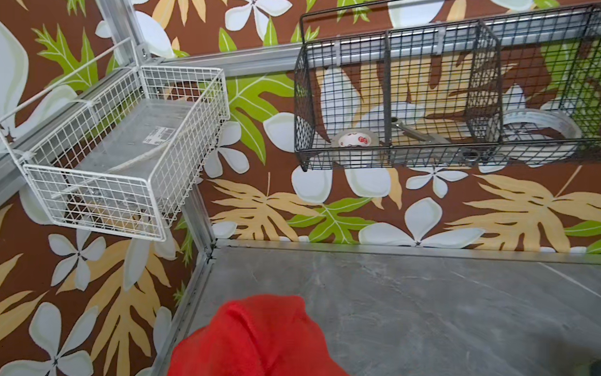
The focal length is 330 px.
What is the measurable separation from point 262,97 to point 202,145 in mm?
167

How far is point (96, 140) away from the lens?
1.391 ft

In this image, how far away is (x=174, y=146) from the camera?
1.147 ft

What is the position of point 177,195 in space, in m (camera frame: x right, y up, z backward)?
(-0.145, -0.008, -0.366)

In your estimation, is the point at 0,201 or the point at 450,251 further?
the point at 450,251

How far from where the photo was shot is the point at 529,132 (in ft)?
1.50

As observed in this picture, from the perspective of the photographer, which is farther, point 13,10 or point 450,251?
point 450,251

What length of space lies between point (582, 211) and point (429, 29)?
423 millimetres

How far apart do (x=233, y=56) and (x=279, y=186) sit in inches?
10.62

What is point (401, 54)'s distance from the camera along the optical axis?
18.09 inches

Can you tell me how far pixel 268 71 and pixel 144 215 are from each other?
0.28m

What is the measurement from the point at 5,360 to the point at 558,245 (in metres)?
0.87

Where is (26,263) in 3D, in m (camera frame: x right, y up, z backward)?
(-0.321, -0.083, -0.347)

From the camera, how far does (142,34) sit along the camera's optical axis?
0.51 m

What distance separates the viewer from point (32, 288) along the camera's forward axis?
35.3 centimetres

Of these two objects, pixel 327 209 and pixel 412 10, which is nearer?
pixel 412 10

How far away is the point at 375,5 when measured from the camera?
454 mm

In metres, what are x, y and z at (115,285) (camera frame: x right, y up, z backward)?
(-0.299, -0.147, -0.494)

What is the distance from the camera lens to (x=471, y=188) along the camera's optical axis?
62.0cm

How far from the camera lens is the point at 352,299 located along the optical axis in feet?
2.03

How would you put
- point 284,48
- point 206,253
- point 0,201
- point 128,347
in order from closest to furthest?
1. point 0,201
2. point 284,48
3. point 128,347
4. point 206,253

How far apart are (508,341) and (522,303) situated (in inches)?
2.99

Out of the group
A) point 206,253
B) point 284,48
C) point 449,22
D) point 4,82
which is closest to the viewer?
point 4,82
